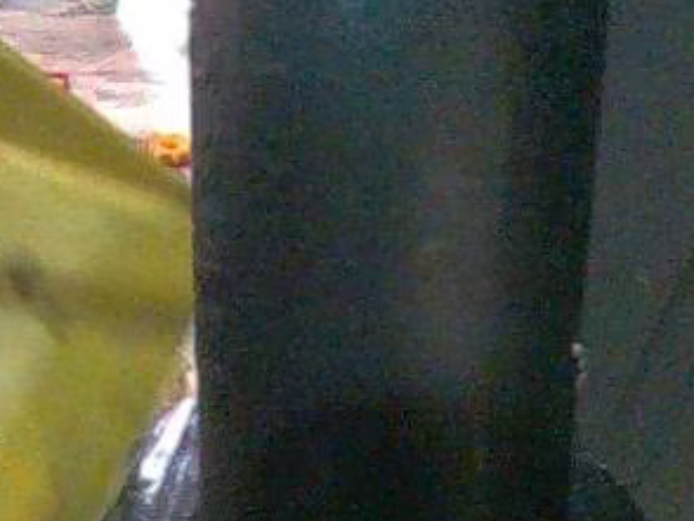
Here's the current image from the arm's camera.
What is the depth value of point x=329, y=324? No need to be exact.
About 57 millimeters
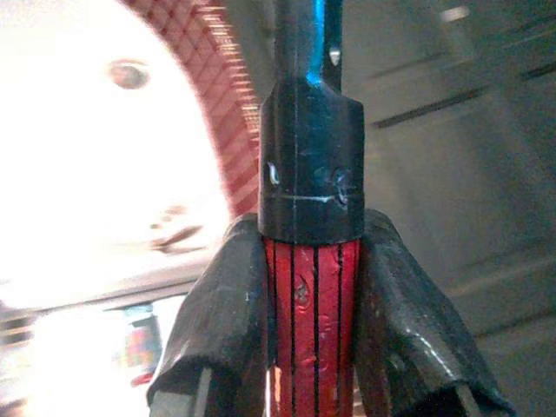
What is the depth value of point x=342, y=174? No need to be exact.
About 68 millimeters
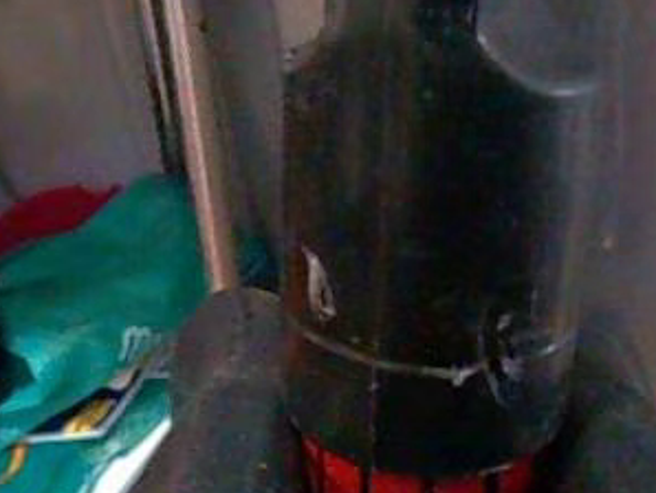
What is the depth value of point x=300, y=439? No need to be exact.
About 69 millimeters
